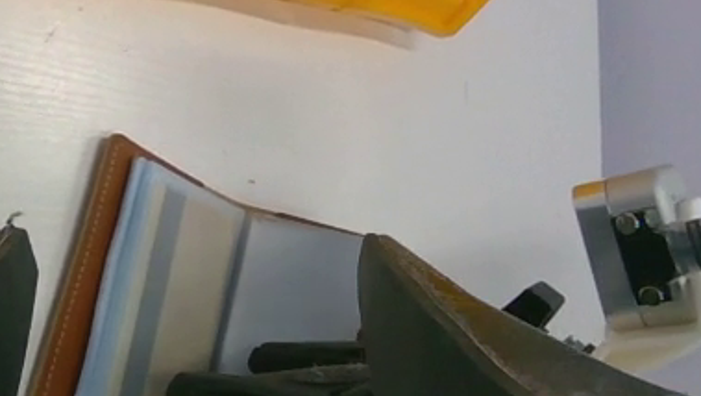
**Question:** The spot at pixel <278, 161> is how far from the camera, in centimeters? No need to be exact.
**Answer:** 39 centimeters

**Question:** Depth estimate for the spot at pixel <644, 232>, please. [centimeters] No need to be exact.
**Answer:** 22 centimeters

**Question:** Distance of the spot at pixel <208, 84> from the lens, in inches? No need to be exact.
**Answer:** 14 inches

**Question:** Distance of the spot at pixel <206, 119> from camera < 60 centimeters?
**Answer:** yes

